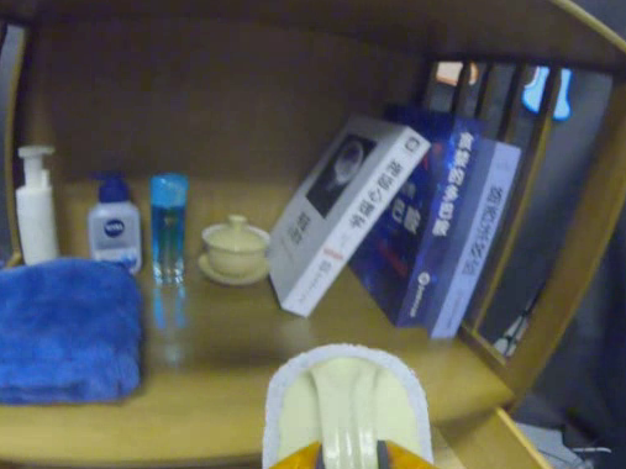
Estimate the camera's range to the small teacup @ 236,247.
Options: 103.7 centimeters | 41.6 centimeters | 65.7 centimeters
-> 41.6 centimeters
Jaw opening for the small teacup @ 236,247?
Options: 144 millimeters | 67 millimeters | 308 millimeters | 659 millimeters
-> 67 millimeters
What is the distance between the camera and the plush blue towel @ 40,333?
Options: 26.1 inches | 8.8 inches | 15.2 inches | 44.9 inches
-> 8.8 inches
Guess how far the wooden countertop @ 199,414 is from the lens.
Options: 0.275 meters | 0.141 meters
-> 0.275 meters
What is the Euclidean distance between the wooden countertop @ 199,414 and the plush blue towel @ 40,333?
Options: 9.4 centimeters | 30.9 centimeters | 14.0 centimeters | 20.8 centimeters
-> 14.0 centimeters
